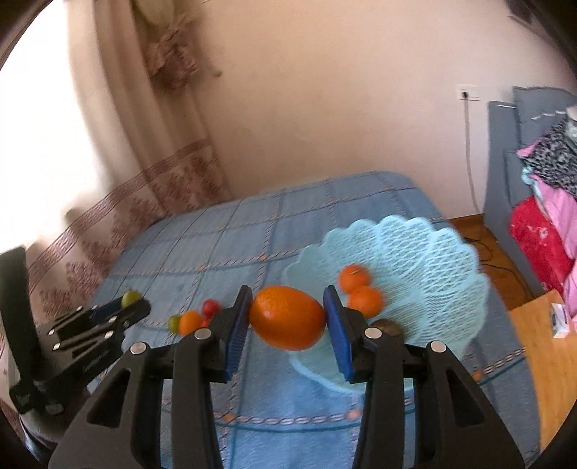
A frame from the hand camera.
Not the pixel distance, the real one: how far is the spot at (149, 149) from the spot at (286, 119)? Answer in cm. 68 cm
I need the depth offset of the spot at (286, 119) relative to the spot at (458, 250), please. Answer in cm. 85 cm
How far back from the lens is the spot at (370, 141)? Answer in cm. 104 cm
